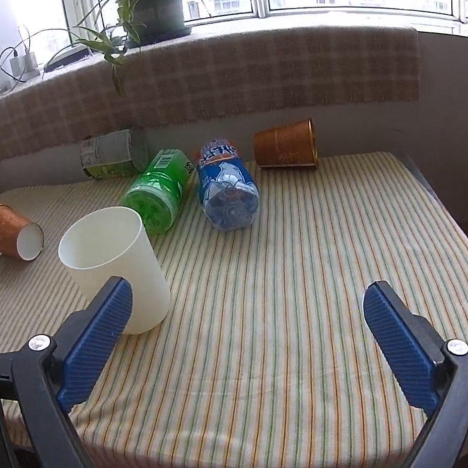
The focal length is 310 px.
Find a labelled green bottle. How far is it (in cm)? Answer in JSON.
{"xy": [154, 195], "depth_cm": 33.9}
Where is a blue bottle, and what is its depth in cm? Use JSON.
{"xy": [227, 189], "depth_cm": 32.7}
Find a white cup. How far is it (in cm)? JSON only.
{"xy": [107, 243], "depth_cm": 26.4}
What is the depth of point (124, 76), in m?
0.466
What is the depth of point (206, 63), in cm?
45.8
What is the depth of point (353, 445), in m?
0.150
